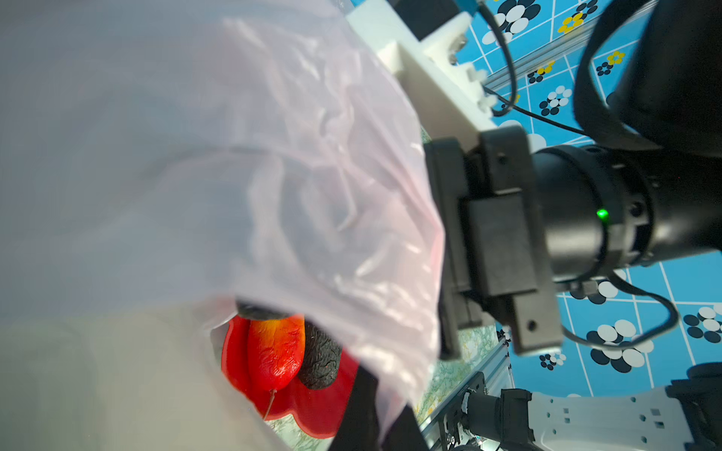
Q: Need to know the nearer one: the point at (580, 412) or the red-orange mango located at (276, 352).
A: The red-orange mango located at (276, 352)
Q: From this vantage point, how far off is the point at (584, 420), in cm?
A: ~34.6cm
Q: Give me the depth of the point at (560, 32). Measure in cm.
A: ~68.0cm
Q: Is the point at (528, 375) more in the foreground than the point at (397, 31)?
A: No
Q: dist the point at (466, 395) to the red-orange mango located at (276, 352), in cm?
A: ~46.2cm
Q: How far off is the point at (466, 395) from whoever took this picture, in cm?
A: ~50.0cm
